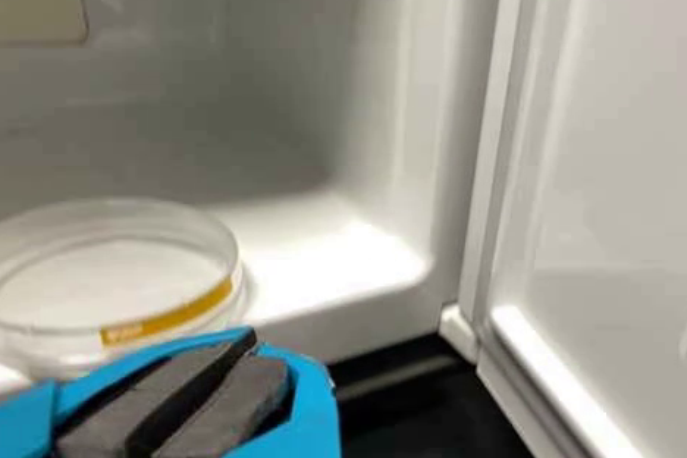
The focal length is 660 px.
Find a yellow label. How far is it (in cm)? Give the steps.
Pixel: (116, 335)
Edges: (103, 341), (231, 290)
Span in the image = √((231 - 103)² + (341 - 290)²) = 138 px
Real span ≈ 4.9 cm
Depth = focal length · real span / span in the image = 660 · 4.9 / 138 = 23.4 cm
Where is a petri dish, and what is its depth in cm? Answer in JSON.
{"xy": [81, 284], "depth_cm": 27.7}
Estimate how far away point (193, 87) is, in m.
0.477
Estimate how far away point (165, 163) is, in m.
0.391
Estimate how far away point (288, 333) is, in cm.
28.6
